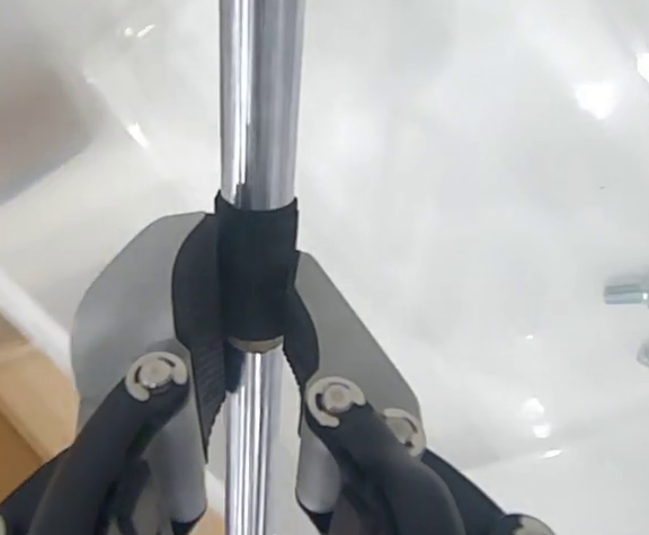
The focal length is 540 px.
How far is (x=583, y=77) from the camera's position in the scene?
182mm

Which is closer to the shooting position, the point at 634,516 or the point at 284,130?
the point at 284,130

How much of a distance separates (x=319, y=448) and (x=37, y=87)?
16.1cm

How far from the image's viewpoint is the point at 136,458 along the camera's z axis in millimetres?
79

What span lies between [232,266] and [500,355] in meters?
0.16

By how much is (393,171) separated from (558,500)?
0.594ft

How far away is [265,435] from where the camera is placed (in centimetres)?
13.8

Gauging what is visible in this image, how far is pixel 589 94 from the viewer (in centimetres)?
18.4

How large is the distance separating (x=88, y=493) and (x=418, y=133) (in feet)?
0.54

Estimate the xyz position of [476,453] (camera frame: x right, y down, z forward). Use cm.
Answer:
(7.2, 9.0, 27.8)

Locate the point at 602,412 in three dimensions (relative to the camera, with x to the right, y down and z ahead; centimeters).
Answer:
(11.7, 6.2, 25.1)

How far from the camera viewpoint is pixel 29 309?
14.6 cm

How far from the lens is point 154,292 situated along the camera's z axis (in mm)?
105

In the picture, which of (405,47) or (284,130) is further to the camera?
(405,47)

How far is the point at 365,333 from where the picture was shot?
0.11 metres

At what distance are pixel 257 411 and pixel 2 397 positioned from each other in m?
0.30

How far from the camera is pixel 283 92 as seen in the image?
104mm

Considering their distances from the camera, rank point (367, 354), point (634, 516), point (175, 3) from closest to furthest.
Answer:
point (367, 354) → point (175, 3) → point (634, 516)

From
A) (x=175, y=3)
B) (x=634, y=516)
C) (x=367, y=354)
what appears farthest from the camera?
(x=634, y=516)

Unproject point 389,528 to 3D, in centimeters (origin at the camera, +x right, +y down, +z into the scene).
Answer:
(0.9, 3.5, 7.5)

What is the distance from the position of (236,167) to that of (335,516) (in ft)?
0.22

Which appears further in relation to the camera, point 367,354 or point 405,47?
point 405,47

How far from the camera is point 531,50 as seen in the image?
0.588ft
